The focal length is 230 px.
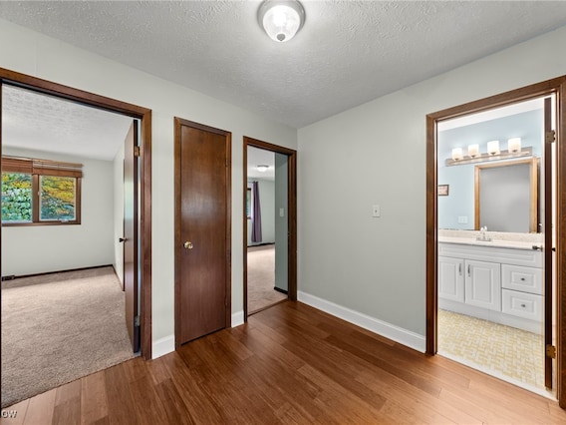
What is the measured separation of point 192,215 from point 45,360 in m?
1.67

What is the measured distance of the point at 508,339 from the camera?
2.28 metres

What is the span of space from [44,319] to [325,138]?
12.9 ft

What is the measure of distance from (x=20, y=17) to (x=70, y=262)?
4.96 m

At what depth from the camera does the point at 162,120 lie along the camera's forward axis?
6.71 feet

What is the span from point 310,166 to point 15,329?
3.74 m

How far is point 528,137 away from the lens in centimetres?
273

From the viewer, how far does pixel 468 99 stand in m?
1.87

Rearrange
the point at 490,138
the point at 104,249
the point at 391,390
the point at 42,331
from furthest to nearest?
the point at 104,249 > the point at 490,138 > the point at 42,331 > the point at 391,390

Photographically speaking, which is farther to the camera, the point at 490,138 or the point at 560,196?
the point at 490,138

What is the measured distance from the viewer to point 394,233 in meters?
2.31

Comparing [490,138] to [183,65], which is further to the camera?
[490,138]

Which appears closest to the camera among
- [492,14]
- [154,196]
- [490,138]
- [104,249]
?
[492,14]

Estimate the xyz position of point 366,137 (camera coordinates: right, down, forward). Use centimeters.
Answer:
(88, -81, 252)

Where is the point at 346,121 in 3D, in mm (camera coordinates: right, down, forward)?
(721, -1050, 2705)

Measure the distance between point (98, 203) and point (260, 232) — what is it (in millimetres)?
4818

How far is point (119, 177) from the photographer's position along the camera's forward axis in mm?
4287

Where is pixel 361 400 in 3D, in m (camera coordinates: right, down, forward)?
(0.51, 1.23, 1.55)

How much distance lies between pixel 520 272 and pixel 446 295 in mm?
751

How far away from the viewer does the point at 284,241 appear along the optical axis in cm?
354

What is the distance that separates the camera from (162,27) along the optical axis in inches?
57.1

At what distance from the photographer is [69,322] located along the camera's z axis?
261 centimetres

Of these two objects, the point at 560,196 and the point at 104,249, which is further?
the point at 104,249
